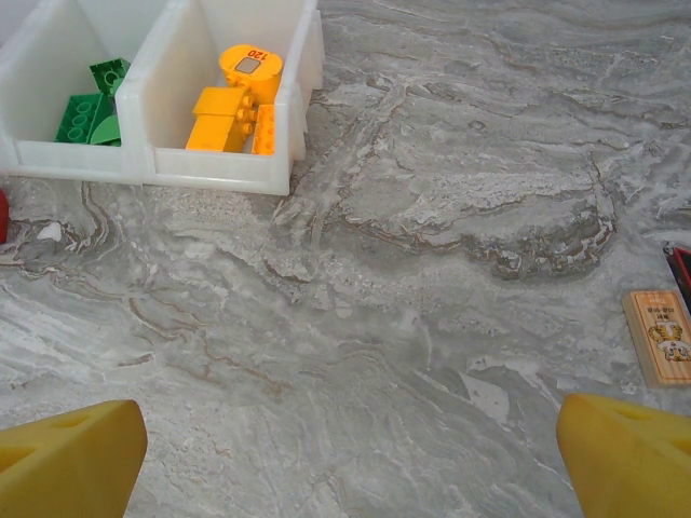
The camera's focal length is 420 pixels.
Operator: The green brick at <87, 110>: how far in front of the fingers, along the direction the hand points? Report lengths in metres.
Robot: 0.328 m from the fingertips.
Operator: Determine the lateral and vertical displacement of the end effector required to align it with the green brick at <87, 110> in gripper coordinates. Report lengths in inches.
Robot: The sideways and vertical offset from the gripper's axis to the green brick at <87, 110> is 9.2 in to the left and 1.3 in up.
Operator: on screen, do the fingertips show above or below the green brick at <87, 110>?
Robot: The fingertips appear below the green brick at <87, 110> in the frame.
